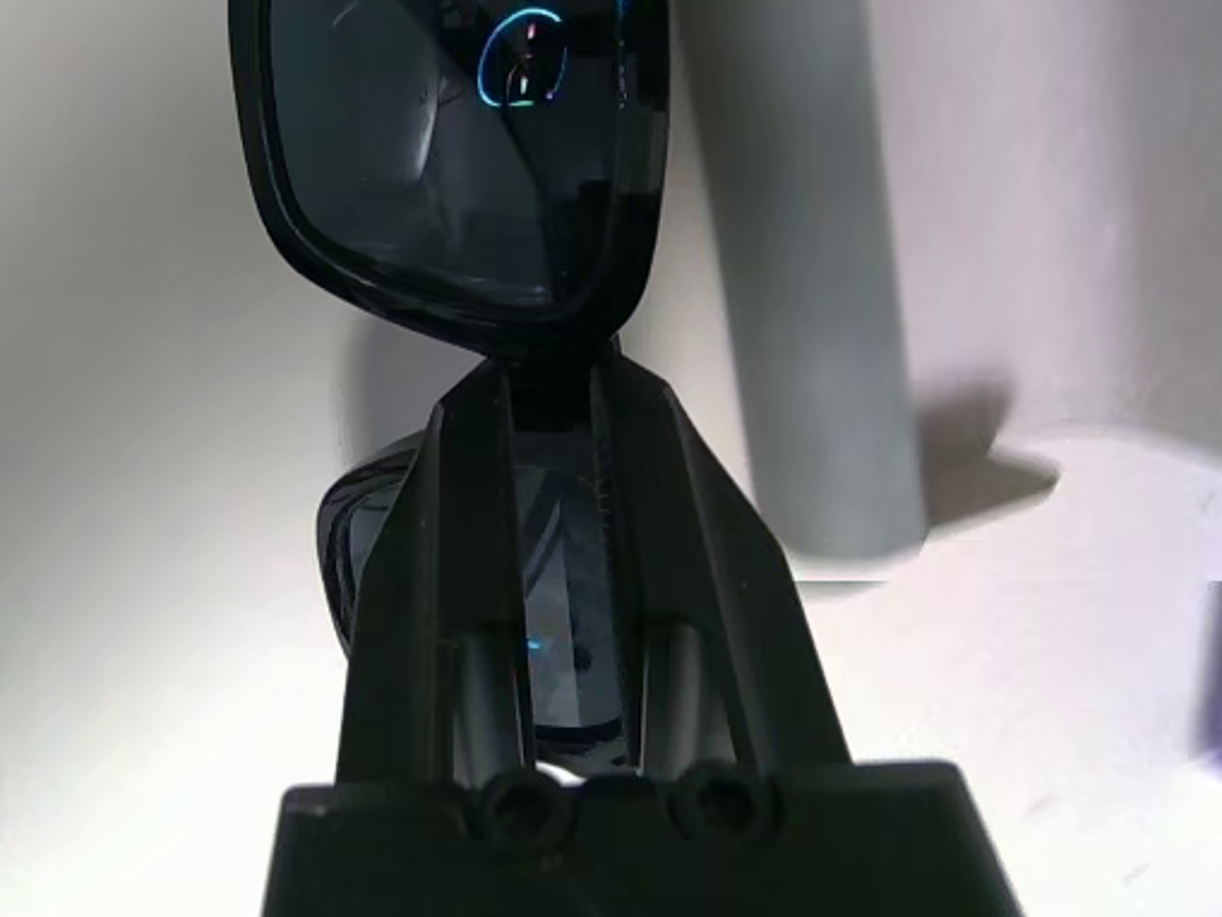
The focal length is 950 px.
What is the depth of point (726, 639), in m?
0.081
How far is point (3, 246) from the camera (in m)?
0.157
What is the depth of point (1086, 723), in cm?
22.7
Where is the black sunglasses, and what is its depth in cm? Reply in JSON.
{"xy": [452, 104], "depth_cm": 11.7}
